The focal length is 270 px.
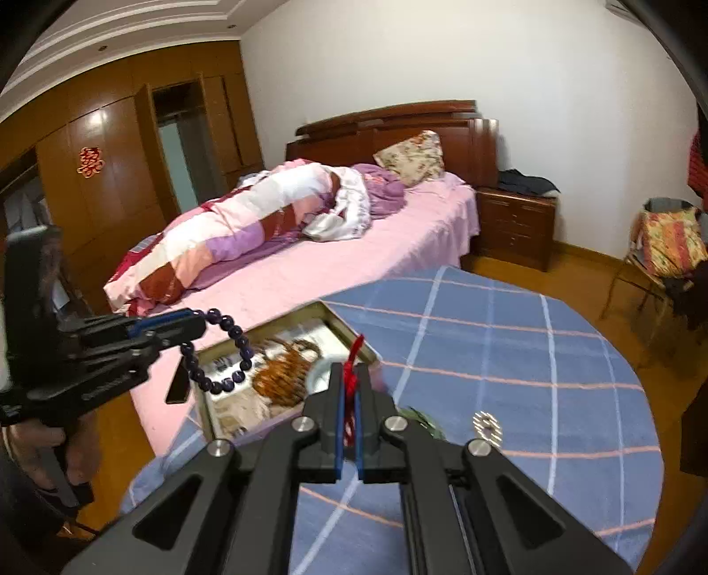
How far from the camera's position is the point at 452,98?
1445 mm

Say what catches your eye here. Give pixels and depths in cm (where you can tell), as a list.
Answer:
- red knotted cord (352,354)
- bracelet (241,350)
- tin (346,331): 33.2 cm

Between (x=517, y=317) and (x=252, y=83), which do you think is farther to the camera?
(x=252, y=83)

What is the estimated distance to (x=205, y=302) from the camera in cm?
84.5

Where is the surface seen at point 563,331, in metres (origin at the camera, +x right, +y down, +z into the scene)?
(0.302, 0.040, 0.283)

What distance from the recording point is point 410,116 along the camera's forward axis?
64.13 inches

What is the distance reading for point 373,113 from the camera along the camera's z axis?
1775 millimetres

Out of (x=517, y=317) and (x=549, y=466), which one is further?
(x=517, y=317)

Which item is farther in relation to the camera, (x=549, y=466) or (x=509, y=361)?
(x=509, y=361)

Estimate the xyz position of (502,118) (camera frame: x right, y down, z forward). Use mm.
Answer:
(1094, -1274, 1320)

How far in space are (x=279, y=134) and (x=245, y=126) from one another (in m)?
0.51

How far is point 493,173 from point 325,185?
113.2 cm

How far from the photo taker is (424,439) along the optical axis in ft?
0.23

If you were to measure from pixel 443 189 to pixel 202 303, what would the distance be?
140.8 cm

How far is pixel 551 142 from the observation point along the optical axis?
46.69 inches

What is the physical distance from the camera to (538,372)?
25.3 cm

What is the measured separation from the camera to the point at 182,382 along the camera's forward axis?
21.35 inches

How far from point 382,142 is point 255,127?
1943mm
